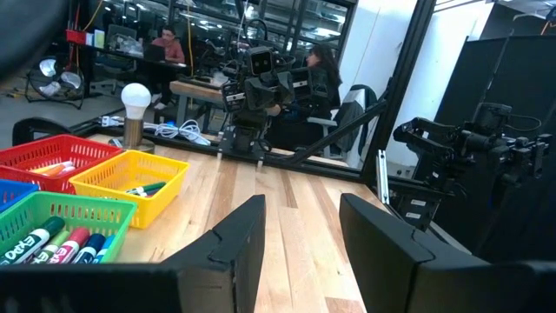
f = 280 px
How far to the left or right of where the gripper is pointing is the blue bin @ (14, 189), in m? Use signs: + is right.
-0.322
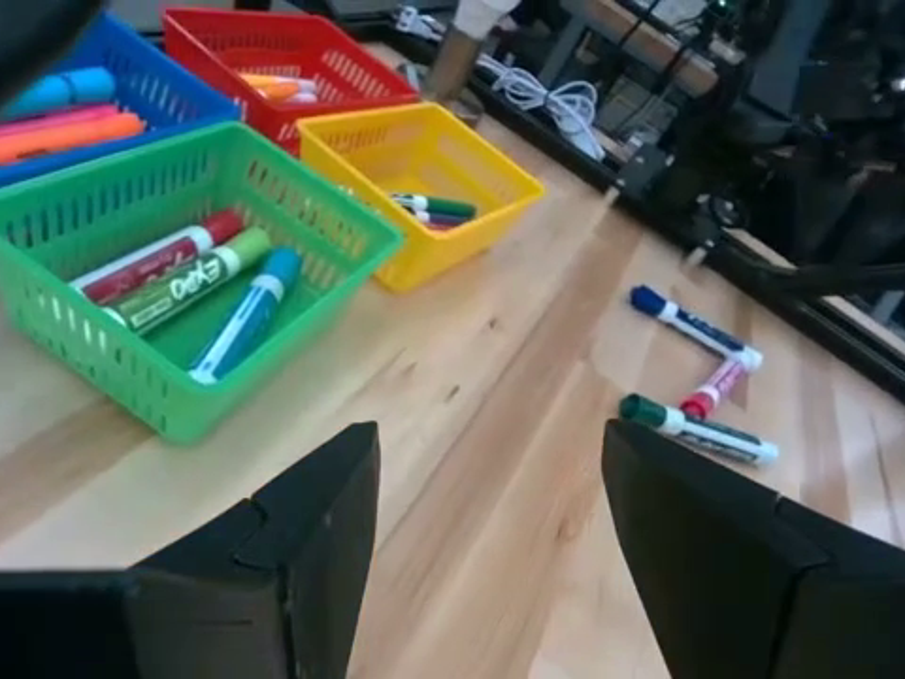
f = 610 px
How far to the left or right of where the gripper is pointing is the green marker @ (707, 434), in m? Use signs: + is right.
0.160
